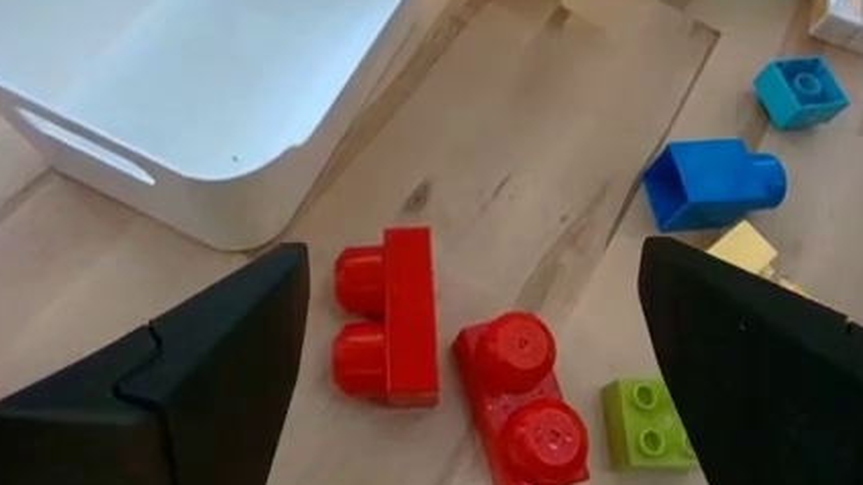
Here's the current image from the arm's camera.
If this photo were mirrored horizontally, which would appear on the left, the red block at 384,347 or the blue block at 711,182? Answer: the blue block
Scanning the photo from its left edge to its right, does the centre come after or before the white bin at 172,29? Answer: after
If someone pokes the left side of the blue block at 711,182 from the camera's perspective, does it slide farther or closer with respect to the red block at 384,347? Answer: farther
